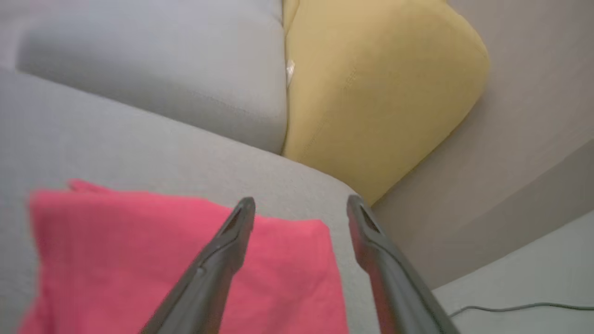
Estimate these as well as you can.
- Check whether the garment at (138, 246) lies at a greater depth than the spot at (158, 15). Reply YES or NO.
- NO
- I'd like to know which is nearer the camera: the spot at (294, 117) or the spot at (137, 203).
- the spot at (137, 203)
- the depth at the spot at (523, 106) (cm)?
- around 39.8cm
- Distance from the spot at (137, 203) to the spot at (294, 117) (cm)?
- around 48.0cm
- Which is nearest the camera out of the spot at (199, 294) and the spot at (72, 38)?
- the spot at (199, 294)
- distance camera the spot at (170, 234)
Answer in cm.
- around 13.6cm
